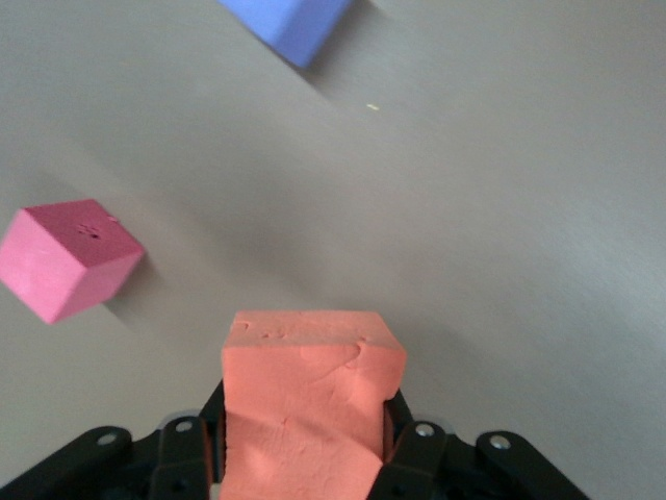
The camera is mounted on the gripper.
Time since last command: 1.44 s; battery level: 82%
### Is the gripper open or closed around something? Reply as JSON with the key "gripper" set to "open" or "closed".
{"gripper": "closed"}

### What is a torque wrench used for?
It is used to tighten a bolt or nut to a set amount of turning force.

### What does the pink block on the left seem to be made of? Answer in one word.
Foam

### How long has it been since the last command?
1.44 seconds

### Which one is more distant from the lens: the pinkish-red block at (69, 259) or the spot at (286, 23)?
pinkish-red block

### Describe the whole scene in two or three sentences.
A black gripper at the bottom of the view is holding a salmon-orange block. A pink block sits on the left, and part of a blue block shows at the top. The surface behind them is plain grey, with a tiny pale speck on it.

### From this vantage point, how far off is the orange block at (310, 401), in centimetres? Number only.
13

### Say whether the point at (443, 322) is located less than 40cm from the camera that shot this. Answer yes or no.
yes

